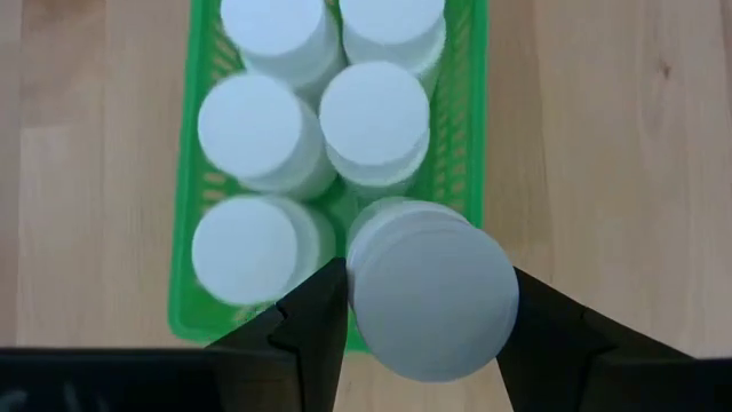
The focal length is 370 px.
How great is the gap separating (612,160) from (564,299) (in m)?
0.148

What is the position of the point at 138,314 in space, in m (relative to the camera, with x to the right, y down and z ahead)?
(-0.121, 0.055, 0.193)

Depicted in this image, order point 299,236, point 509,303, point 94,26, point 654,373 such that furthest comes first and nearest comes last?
point 94,26, point 299,236, point 509,303, point 654,373

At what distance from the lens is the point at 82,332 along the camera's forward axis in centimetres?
19.3

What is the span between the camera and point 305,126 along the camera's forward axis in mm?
126

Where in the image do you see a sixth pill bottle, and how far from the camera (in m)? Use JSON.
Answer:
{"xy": [432, 285], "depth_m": 0.077}

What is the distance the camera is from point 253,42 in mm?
125

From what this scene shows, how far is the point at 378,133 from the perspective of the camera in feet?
0.394

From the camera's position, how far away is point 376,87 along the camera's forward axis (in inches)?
4.79

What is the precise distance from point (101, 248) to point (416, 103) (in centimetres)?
18.5

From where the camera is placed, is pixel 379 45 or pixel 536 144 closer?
pixel 379 45

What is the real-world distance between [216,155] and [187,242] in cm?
3.7

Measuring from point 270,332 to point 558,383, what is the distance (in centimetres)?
5.2

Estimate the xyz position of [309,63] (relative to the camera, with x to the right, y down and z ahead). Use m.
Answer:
(-0.021, -0.052, 0.131)

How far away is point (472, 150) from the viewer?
13.7 centimetres

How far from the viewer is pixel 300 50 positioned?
0.126 meters

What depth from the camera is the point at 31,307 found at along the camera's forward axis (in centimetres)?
19.5

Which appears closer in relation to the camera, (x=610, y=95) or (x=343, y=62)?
(x=343, y=62)
